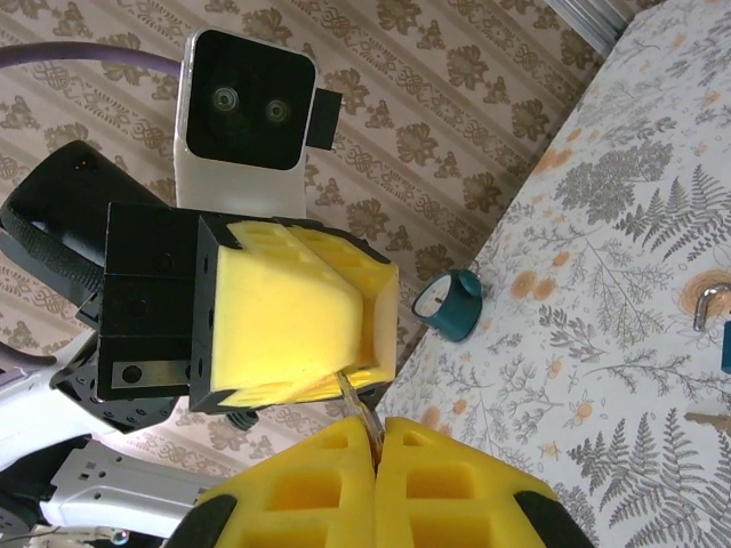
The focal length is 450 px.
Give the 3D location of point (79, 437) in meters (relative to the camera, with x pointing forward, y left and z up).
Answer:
(0.413, 0.271, -0.154)

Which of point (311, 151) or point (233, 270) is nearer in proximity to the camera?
point (233, 270)

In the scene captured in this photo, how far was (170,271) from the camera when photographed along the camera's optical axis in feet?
0.481

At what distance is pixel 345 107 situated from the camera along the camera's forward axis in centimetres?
67.4

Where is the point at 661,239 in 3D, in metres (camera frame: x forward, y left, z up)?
(0.393, -0.261, 0.031)

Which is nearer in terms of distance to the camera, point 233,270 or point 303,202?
point 233,270

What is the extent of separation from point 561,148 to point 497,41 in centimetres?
21.3

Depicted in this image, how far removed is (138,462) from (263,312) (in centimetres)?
40.4

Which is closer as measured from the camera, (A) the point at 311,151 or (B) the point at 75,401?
(B) the point at 75,401

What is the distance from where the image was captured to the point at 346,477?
69mm

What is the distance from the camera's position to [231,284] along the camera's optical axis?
102 millimetres

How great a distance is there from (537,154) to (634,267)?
1.308ft

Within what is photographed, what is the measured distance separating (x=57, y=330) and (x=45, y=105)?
31.8 cm

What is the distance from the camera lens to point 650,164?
0.455 metres

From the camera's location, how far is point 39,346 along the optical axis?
0.655 metres

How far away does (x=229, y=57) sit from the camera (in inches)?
5.58

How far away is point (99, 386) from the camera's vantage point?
5.74 inches
